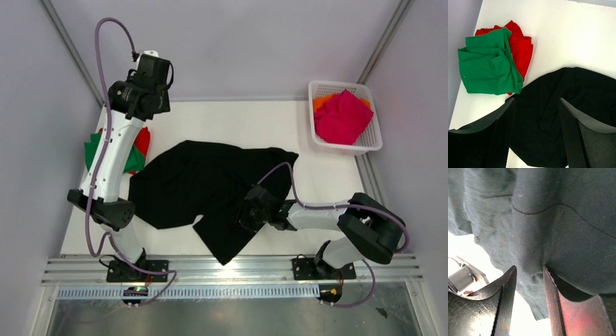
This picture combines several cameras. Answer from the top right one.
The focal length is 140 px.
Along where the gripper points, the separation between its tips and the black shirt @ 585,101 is 168 mm.
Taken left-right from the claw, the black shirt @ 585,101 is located 157 mm to the right.
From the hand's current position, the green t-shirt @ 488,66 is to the left.
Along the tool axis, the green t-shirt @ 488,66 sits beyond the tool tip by 261 mm.
